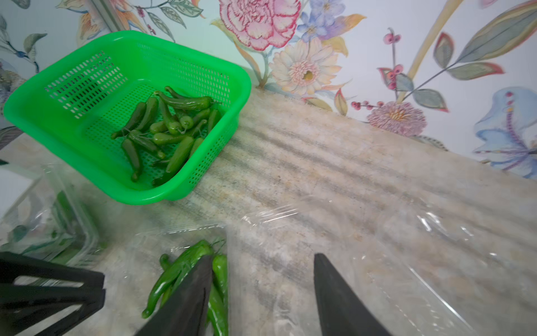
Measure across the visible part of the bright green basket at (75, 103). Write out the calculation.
Real span: about 27.6 cm
Edge pixels: (80, 172), (174, 43)
Span in pixels = sqrt((174 - 80)^2 + (172 - 43)^2) = 160 px
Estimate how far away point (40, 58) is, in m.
0.423
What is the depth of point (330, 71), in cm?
34.0
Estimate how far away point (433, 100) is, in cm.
29.7
